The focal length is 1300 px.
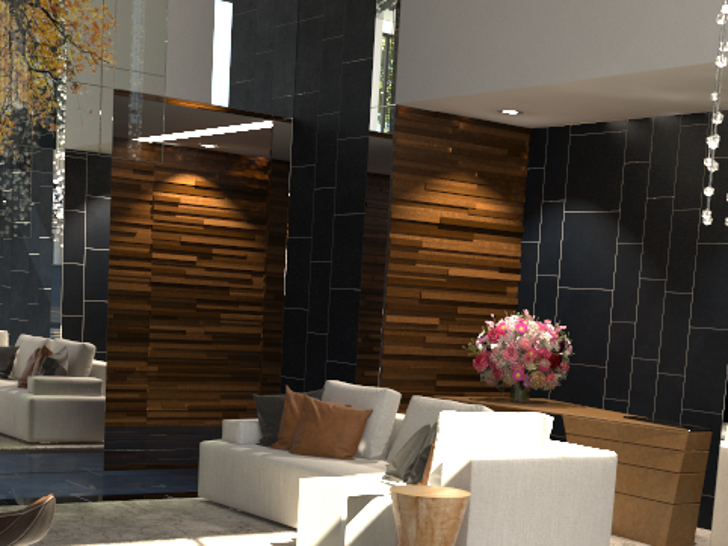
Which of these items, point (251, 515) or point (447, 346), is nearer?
point (251, 515)

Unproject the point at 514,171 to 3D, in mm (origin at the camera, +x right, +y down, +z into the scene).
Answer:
(1167, -765, 10320)

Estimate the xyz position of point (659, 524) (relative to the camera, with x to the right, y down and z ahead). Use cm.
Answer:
(183, 154, 786)

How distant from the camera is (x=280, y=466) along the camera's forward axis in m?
7.80

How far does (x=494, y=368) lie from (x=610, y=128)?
1.94 metres

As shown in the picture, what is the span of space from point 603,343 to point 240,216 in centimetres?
536

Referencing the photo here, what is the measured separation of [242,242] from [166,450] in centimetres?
314

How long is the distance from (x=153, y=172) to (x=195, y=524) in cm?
617

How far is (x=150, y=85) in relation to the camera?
9.06 metres

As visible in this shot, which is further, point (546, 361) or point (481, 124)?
point (481, 124)

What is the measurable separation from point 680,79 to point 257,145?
583 centimetres

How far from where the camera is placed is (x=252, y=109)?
10.6 metres

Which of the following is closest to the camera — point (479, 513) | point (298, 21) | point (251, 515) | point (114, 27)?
point (479, 513)

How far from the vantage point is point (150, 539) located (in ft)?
23.6

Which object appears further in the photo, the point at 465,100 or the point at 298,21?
the point at 298,21

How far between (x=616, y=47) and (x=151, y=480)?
4.44m

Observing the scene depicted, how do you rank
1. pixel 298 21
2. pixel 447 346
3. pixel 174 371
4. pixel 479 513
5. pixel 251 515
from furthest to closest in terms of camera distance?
1. pixel 174 371
2. pixel 298 21
3. pixel 447 346
4. pixel 251 515
5. pixel 479 513

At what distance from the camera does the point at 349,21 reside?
10212mm

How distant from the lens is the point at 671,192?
916cm

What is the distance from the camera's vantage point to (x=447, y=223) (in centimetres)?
994

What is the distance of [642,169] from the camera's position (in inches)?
370

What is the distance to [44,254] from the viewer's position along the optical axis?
9.60 meters

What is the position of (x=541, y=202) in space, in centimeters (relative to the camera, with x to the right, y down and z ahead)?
(137, -52, 1023)
